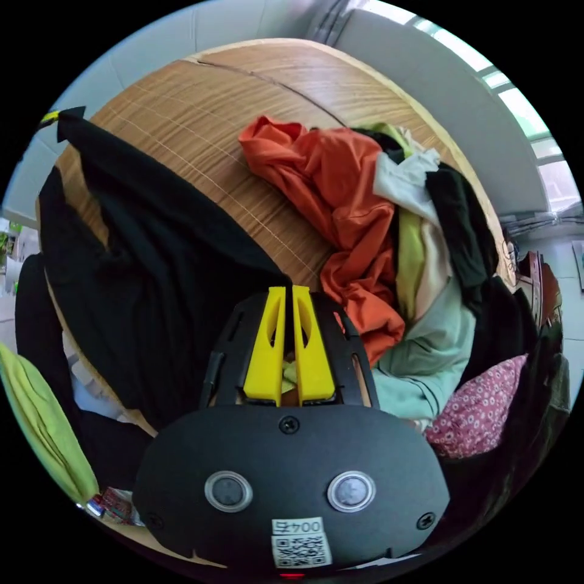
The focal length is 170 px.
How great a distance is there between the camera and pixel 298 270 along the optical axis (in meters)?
0.335

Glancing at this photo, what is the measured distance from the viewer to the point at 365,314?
26.4 centimetres

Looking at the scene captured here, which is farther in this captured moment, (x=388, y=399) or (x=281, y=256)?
(x=281, y=256)

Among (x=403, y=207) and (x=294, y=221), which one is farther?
(x=294, y=221)

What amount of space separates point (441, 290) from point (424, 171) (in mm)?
264

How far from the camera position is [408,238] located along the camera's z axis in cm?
24.7

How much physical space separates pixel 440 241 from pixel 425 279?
87 mm

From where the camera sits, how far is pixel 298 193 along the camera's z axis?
278mm

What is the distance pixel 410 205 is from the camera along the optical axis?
0.233 metres

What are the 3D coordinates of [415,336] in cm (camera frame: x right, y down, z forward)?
(23.9, 7.5, 27.7)

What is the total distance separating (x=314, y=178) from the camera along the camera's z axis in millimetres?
270

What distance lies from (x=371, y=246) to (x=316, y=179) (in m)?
0.160

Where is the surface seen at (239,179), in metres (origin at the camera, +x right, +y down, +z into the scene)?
(-0.113, -0.246, 0.291)

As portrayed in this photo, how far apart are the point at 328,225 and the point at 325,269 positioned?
87 mm

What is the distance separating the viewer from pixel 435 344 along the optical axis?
0.822 ft

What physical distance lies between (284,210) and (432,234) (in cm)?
29.2

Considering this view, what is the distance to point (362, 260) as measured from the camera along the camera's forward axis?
0.295 metres

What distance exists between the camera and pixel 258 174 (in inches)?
11.31

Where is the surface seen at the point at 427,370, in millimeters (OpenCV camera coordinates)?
(275, 148, 267)

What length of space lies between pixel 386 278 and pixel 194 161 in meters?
0.472
